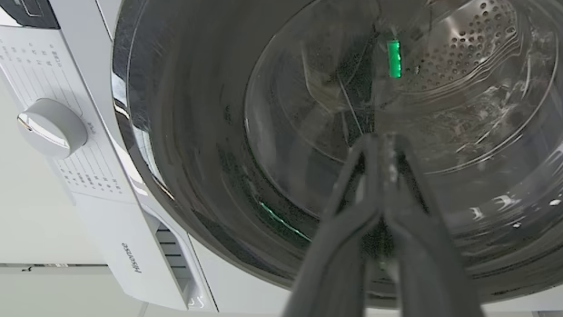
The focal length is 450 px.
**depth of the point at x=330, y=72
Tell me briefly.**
Along the camera's viewing axis, the point at x=330, y=72 is 0.394 m out.

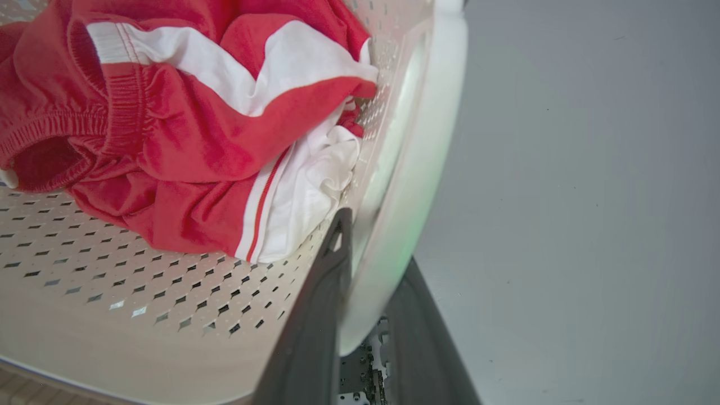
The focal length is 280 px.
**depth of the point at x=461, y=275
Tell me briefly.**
Along the camera's viewing axis, the point at x=461, y=275 is 0.385 m out.

